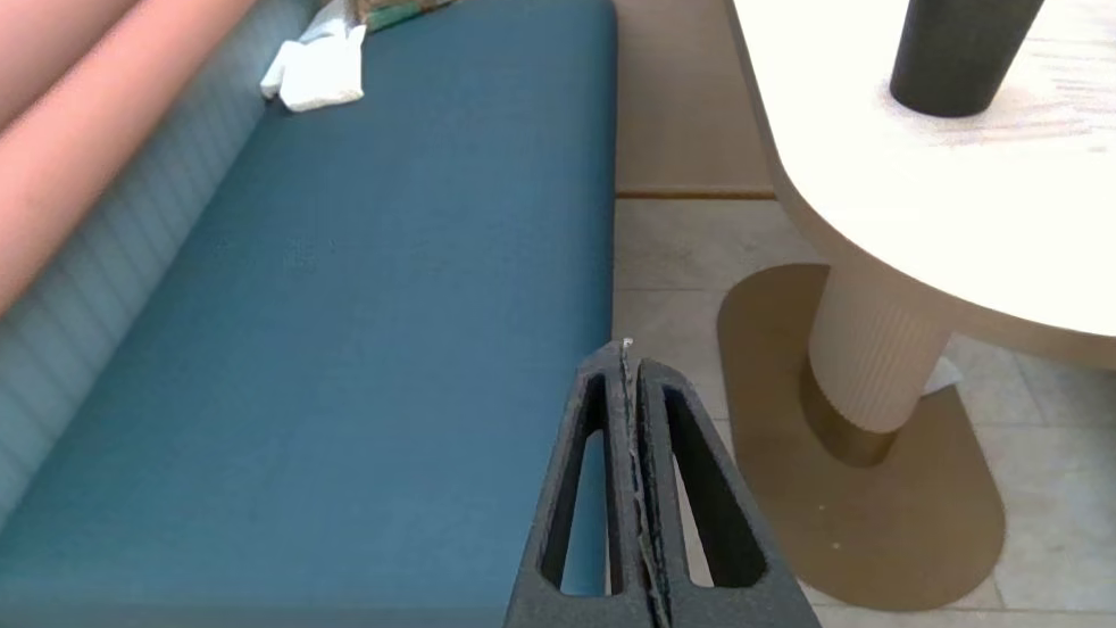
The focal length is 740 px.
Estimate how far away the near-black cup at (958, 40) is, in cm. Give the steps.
Physical size ≈ 6.3 cm
Endpoints: (904, 28), (1014, 54)
Size in pixels = √((1014 − 904)² + (54 − 28)²) = 113 px
Distance = focal length × physical size ÷ size in pixels = 740 × 6.3 ÷ 113 = 41.3 cm
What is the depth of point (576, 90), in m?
1.018
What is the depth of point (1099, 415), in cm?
119.7
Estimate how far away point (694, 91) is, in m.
1.474
